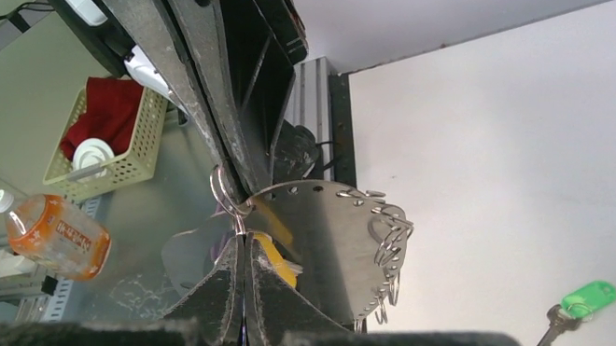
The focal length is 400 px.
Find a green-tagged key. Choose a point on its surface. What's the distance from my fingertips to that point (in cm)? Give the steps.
Where the fingertips would meet: at (244, 244), depth ≈ 14.9 cm
Green-tagged key: at (595, 296), depth ≈ 38.0 cm
Forward = object depth - fingertip depth = 38.0 - 14.9 = 23.1 cm
Right of the fingertips ≈ 33.3 cm
Down from the fingertips ≈ 7.6 cm
Straight-line distance = √(forward² + right² + down²) = √(23.1² + 33.3² + 7.6²) = 41.2 cm
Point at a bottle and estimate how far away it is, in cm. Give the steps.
Pixel: (60, 238)
Edges: (32, 259), (63, 200)
Span in the image = √((63 - 32)² + (259 - 200)²) = 67 px
Actual span ≈ 10.0 cm
Distance from the camera = focal length × actual span / span in the image = 400 × 10.0 / 67 = 59.7 cm
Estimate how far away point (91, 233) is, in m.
0.665
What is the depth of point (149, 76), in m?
0.490
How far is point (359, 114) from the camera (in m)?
0.636
